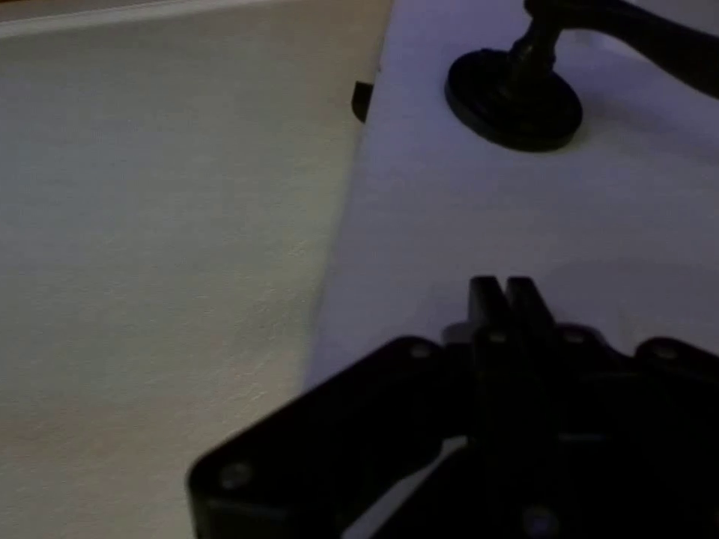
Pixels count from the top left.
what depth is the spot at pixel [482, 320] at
Close to 0.143 m.
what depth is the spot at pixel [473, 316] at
Close to 0.154 m.
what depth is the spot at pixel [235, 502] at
Close to 0.081 m.
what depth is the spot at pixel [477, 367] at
Close to 0.111 m.
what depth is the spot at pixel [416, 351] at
Close to 0.118 m.
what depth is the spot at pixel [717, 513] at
Close to 0.066 m.
